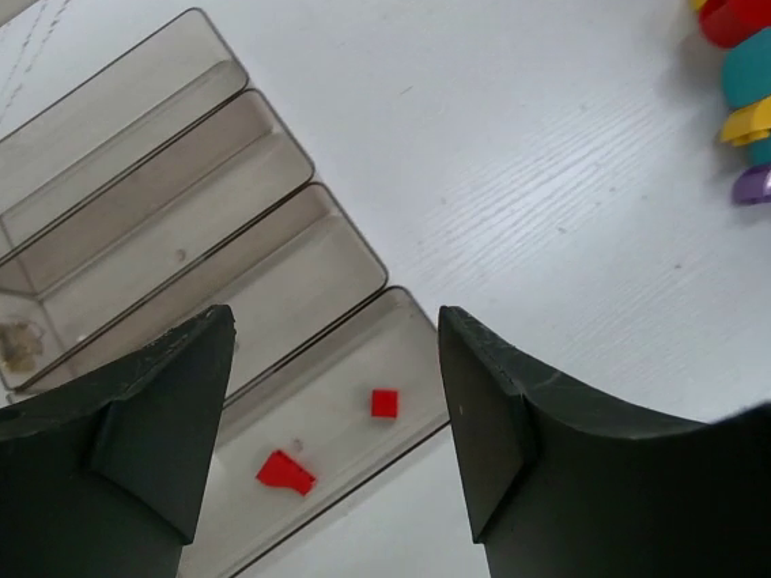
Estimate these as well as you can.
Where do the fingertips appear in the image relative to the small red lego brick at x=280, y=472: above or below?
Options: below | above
above
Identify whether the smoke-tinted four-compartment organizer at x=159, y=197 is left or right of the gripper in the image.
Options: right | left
left
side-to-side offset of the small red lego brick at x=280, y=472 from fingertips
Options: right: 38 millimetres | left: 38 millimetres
left: 38 millimetres
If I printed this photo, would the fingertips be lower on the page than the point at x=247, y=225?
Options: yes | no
yes
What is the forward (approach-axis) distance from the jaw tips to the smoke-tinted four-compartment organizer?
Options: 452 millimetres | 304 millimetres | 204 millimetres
204 millimetres
